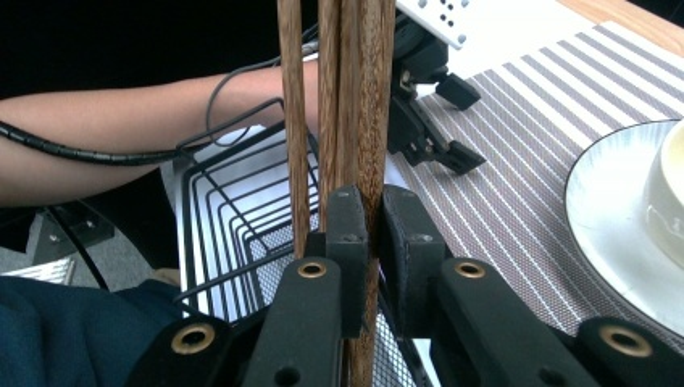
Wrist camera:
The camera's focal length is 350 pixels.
<question>Distance of the pale plate at (x=612, y=212) from the lens?
Options: 433 millimetres | 720 millimetres | 260 millimetres | 1199 millimetres</question>
<answer>260 millimetres</answer>
<question>Quick one: depth of point (x=452, y=273)?
Options: 69 millimetres | 131 millimetres | 249 millimetres | 472 millimetres</question>
<answer>69 millimetres</answer>
<question>Which of point (x=520, y=145) and point (x=54, y=365) is the camera farther from?
Options: point (x=54, y=365) | point (x=520, y=145)</question>
<answer>point (x=520, y=145)</answer>
<question>Give the depth of point (x=228, y=262) relative to the camera.
Options: 94 millimetres | 301 millimetres | 168 millimetres</question>
<answer>301 millimetres</answer>
<question>Can you estimate how far point (x=520, y=145) is from the pale plate at (x=612, y=212)?
Options: 57 millimetres | 147 millimetres | 92 millimetres | 36 millimetres</question>
<answer>92 millimetres</answer>
